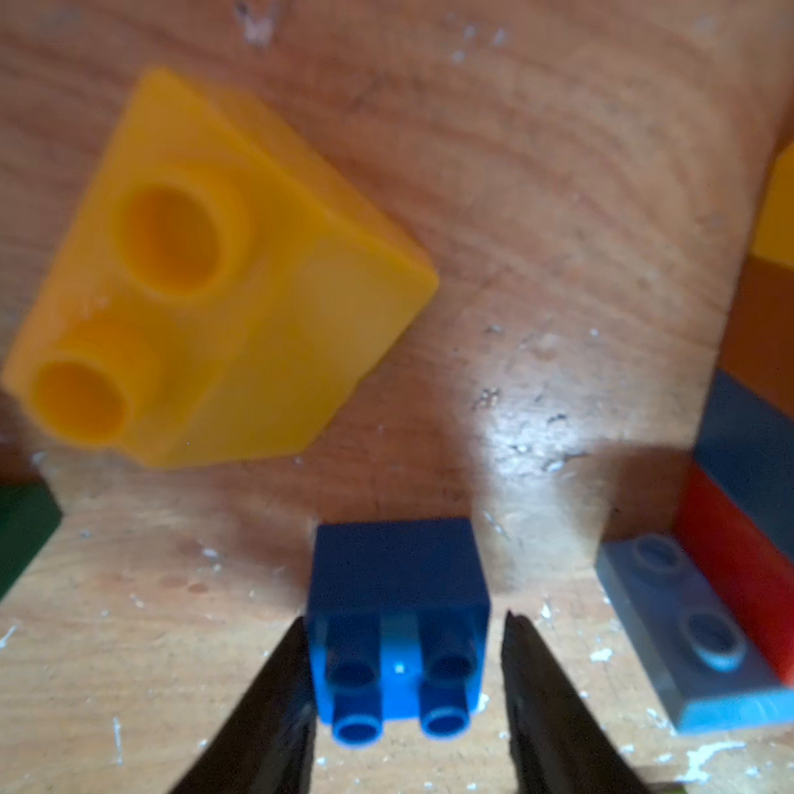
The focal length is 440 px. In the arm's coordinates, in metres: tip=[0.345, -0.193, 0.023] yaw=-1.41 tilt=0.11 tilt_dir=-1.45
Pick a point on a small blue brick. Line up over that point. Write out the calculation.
Small blue brick: at (398, 582)
Going straight down, the gripper lands at: (405, 635)
Error right in the picture: about -0.001 m
Error up in the picture: about 0.024 m
Picture right, in the arm's axes = (cos(yaw), sin(yaw)) = (cos(-1.41), sin(-1.41)) = (0.160, -0.987)
Picture up, in the arm's axes = (-sin(yaw), cos(yaw)) = (0.987, 0.160)
Move = error right * picture right + error up * picture up = -0.001 * (0.160, -0.987) + 0.024 * (0.987, 0.160) = (0.024, 0.005) m
New position = tip + move = (0.345, -0.193) + (0.024, 0.005) = (0.369, -0.188) m
Distance to move = sqrt(0.024^2 + 0.005^2) = 0.025 m
Lined up before moving (within 0.02 m)? 0.025 >= 0.02, so no
